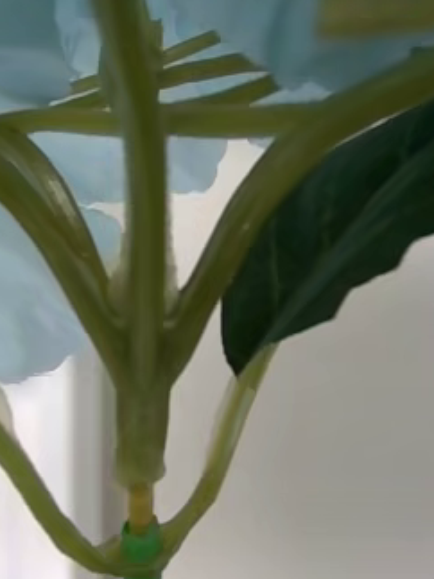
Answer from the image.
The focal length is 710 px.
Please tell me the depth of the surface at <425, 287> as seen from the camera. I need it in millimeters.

250mm

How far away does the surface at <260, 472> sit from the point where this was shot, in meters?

0.256m

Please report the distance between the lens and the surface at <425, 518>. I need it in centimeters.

24.9cm

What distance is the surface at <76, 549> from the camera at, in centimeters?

25.3cm

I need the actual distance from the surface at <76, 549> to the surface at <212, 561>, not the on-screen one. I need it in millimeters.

52mm

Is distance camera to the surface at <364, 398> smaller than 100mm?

no

